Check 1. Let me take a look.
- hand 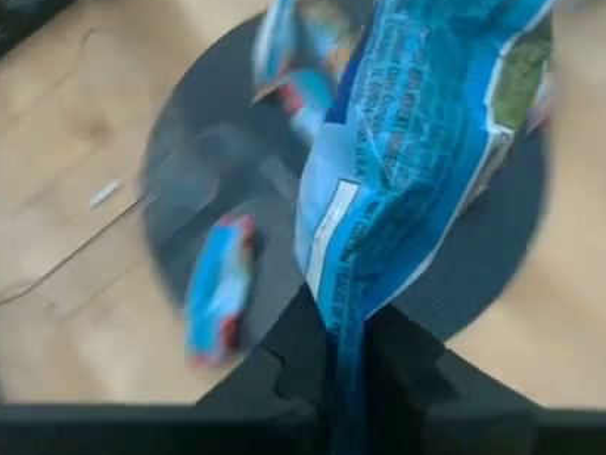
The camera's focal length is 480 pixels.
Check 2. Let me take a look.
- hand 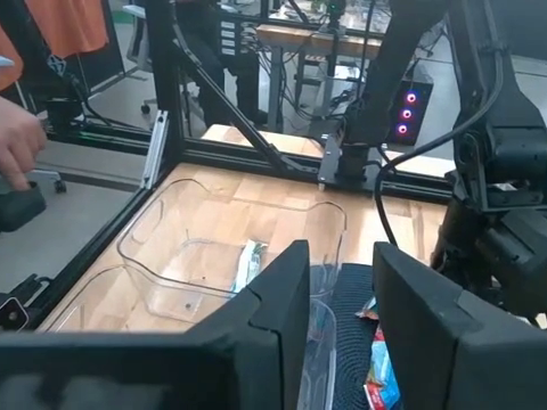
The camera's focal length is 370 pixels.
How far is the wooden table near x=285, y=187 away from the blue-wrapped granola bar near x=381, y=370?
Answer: about 16.6 inches
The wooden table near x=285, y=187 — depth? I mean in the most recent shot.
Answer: about 29.6 inches
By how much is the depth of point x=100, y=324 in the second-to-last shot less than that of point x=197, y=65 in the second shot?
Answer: 8.8 inches
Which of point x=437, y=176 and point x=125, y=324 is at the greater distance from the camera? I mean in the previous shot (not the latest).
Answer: point x=125, y=324
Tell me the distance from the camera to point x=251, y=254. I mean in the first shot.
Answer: about 16.8 inches
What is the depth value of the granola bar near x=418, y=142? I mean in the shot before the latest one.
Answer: about 3.1 inches
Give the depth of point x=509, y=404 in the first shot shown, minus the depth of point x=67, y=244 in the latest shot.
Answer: -68.1 inches
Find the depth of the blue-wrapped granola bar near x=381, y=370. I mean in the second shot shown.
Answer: about 16.0 inches
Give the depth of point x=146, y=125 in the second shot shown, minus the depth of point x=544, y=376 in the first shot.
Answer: 97.9 inches
